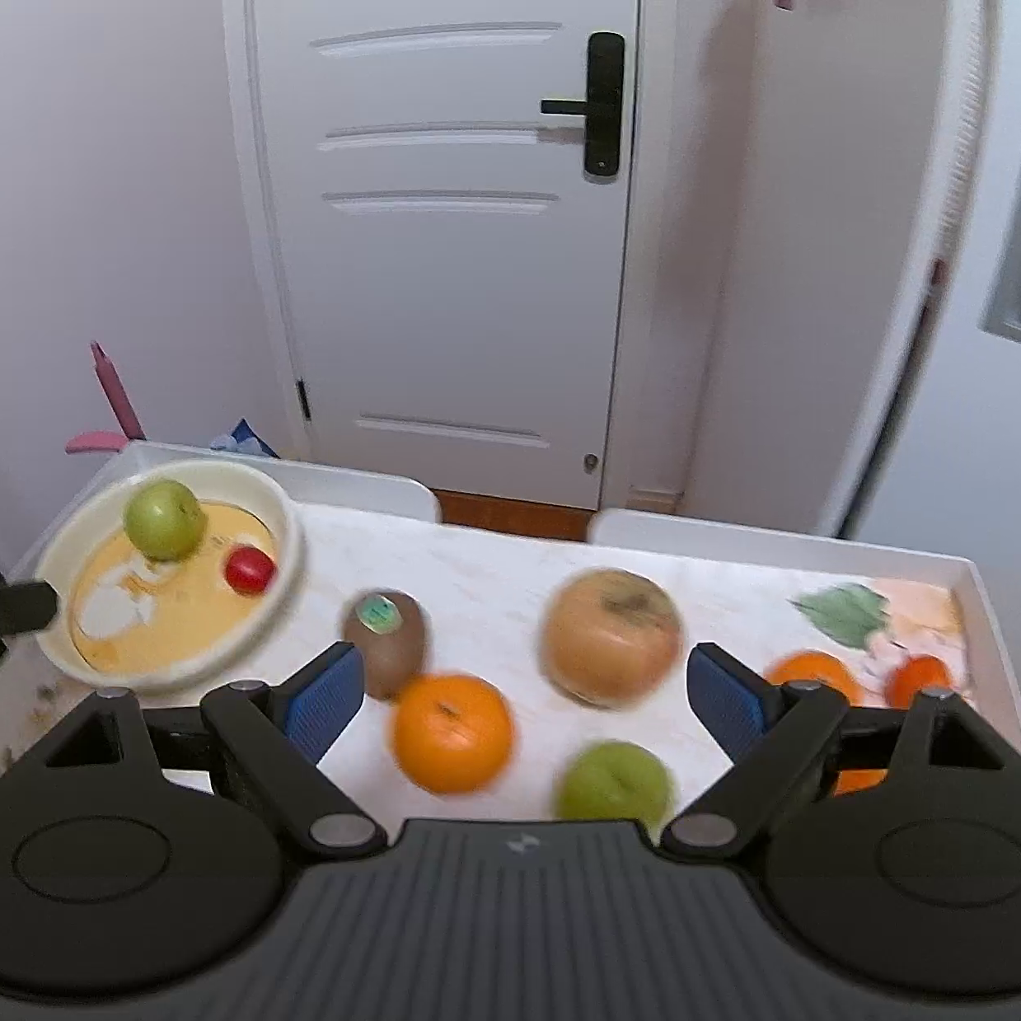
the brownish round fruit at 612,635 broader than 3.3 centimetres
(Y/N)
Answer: Y
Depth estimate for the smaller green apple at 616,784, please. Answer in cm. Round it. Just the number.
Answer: 24
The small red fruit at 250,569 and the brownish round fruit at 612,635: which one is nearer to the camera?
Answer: brownish round fruit
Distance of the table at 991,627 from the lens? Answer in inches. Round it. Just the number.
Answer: 12
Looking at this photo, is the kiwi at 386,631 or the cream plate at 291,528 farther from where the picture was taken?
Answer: cream plate
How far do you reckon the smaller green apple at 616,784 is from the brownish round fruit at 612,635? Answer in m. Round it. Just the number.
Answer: 0.07
